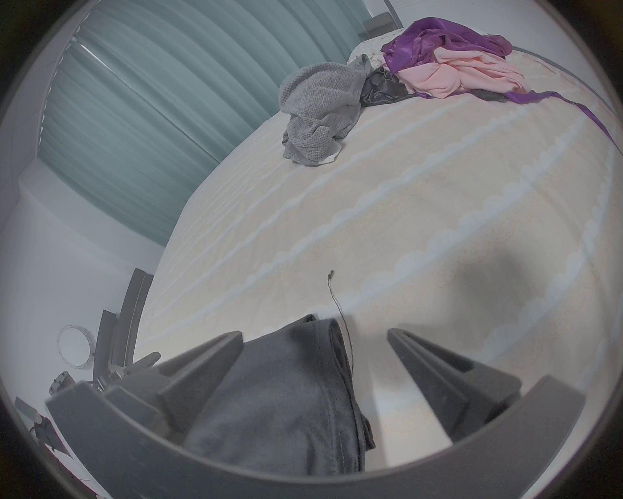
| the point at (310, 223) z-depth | 7.4 inches |
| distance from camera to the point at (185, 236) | 22.4 inches |
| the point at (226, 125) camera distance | 42.1 inches |
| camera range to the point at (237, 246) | 10.4 inches |
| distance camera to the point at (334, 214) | 6.9 inches |
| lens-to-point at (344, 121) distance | 9.3 inches |
